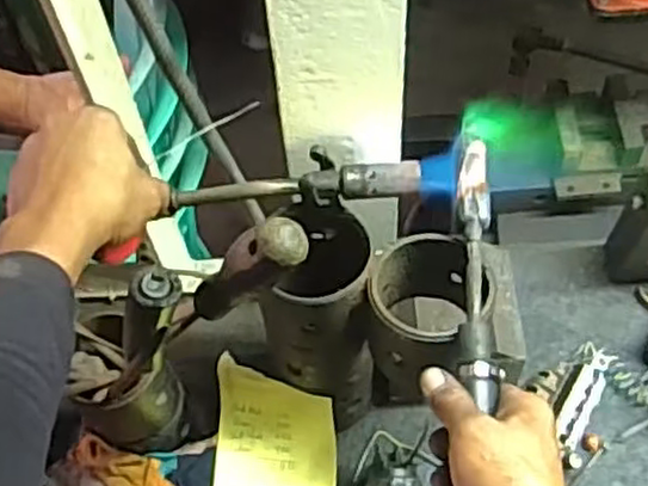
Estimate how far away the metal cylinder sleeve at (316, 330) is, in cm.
67.3
